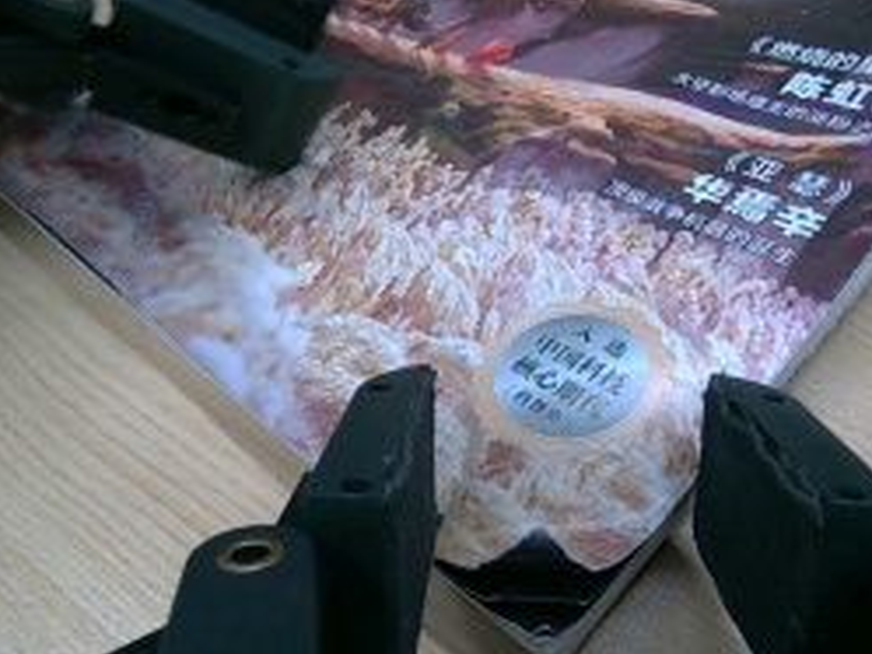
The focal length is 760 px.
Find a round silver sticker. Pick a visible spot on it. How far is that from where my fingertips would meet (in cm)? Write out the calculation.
Where the fingertips would meet: pixel (566, 453), depth ~ 11.2 cm
Round silver sticker: pixel (572, 379), depth ~ 11.0 cm
Forward = object depth - fingertip depth = 11.0 - 11.2 = -0.2 cm
Right of the fingertips ~ 0.1 cm
Down from the fingertips ~ -1.1 cm
Distance = sqrt(forward**2 + right**2 + down**2) = sqrt((-0.2)**2 + 0.1**2 + (-1.1)**2) = 1.1 cm
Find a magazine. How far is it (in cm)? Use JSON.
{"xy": [618, 176], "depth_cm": 14.6}
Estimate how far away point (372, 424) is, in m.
0.084
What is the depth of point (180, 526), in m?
0.122
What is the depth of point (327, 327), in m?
0.129
